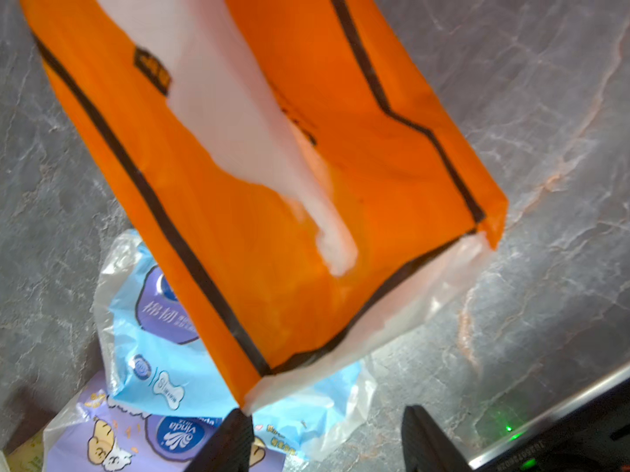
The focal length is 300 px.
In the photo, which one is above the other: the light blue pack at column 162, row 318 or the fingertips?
the light blue pack at column 162, row 318

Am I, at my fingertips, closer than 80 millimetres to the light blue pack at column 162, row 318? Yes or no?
no

